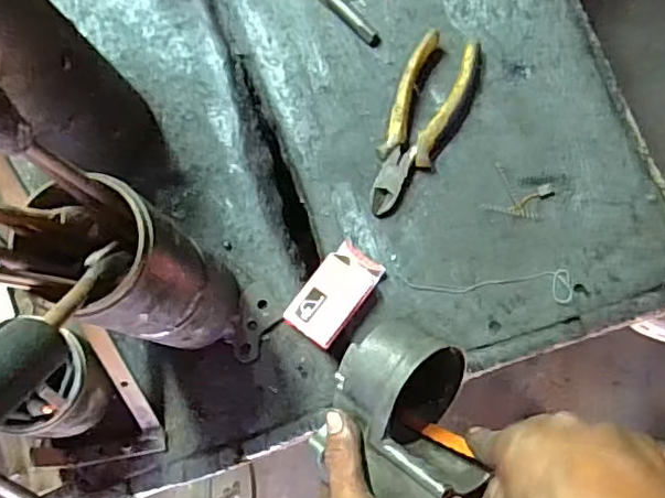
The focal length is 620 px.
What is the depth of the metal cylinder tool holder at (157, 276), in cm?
41.3
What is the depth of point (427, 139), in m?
0.49
